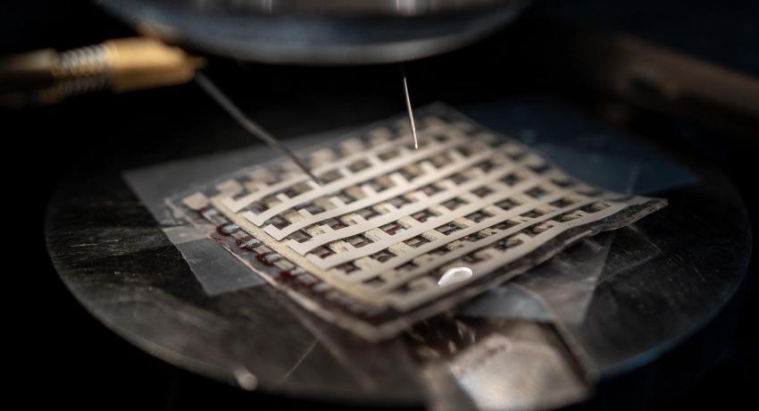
Tell me the distance from the viewpoint to the thin metal needle at 248,122. (Unit: cm)
16.4

What's the distance from my viewpoint to pixel 20,287? (Unit: cm)
18.5

Of pixel 452,338 and pixel 580,9, which sits deeper in the scene?
pixel 580,9

